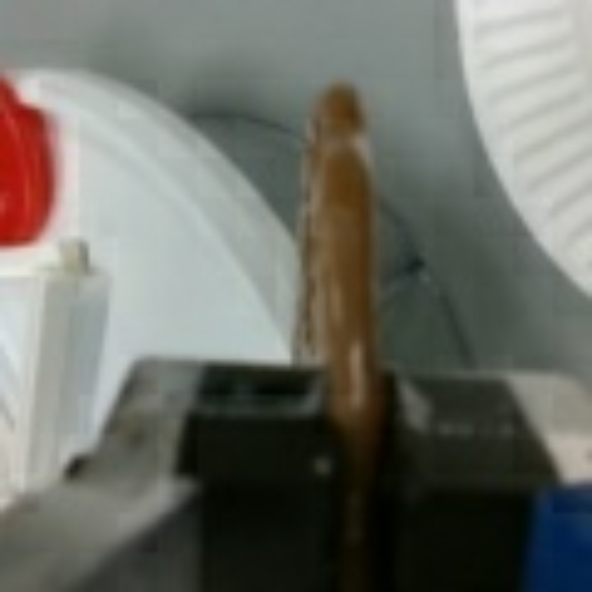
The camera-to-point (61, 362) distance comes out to 232 mm.
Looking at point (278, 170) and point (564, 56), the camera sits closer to point (564, 56).
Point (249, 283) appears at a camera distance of 178 mm.
